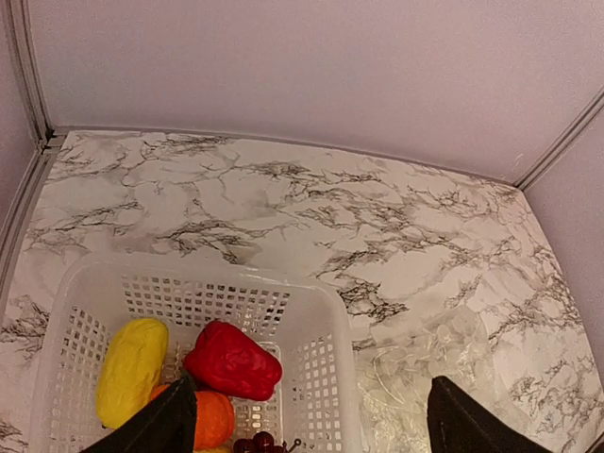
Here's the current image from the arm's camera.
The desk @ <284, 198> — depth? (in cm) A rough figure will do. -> 49 centimeters
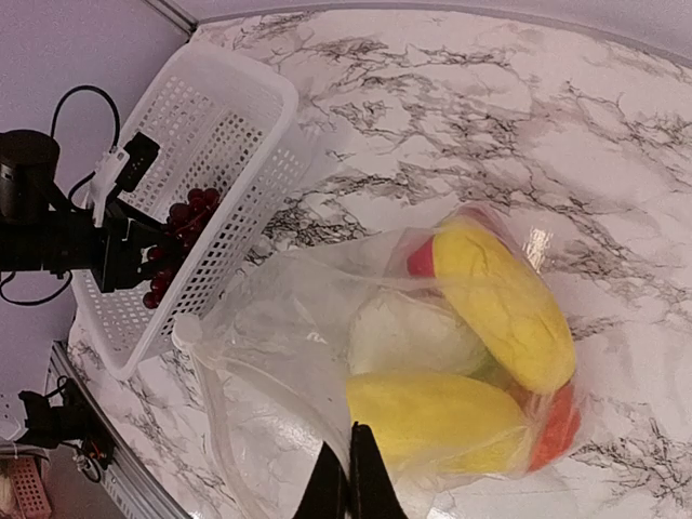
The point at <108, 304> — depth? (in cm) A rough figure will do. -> 41 centimeters
